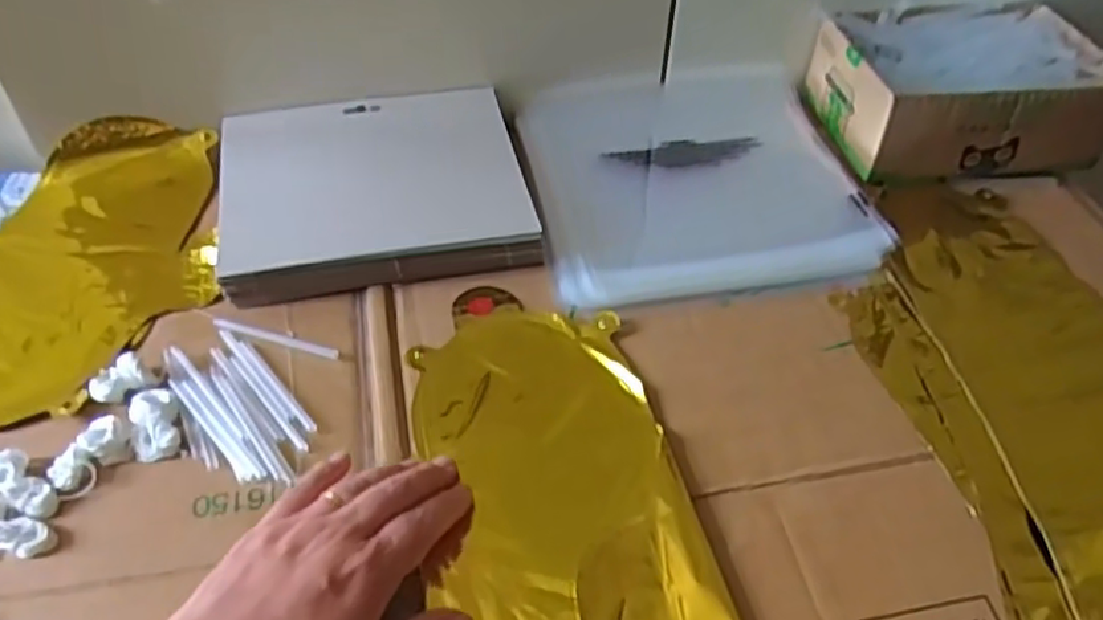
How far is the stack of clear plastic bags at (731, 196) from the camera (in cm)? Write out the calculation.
Endpoints: (554, 275), (894, 233)
Real size ≈ 24.2 cm
Apparent size = sqrt((894 - 554)^2 + (275 - 233)^2) = 343 px
Focal length ≈ 850 px
Depth = focal length * real size / apparent size = 850 * 24.2 / 343 = 60.0 cm
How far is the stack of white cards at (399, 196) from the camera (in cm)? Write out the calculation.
Endpoints: (217, 221), (524, 175)
Real size ≈ 20.1 cm
Apparent size = sqrt((524 - 217)^2 + (221 - 175)^2) = 310 px
Depth = focal length * real size / apparent size = 850 * 20.1 / 310 = 55.1 cm
